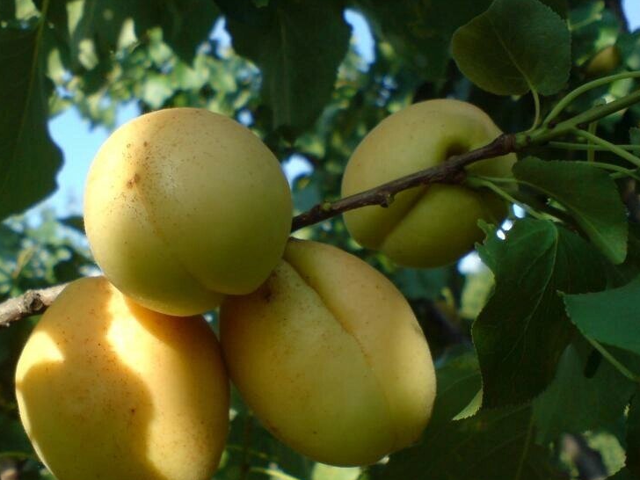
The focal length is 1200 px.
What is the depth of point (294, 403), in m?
0.250
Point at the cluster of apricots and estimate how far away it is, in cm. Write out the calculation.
Position in the image: (266, 294)
Endpoints: (31, 438), (498, 132)
Apparent size = √((498 - 31)² + (438 - 132)²) = 558 px
Real size ≈ 11.8 cm
Distance = focal length · real size / apparent size = 1200 · 11.8 / 558 = 25.4 cm
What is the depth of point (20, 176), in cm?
35.4
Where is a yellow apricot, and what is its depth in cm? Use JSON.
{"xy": [124, 401], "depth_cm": 25.0}
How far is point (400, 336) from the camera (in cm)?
25.8
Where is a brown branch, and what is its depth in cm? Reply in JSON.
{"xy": [298, 221], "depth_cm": 26.7}
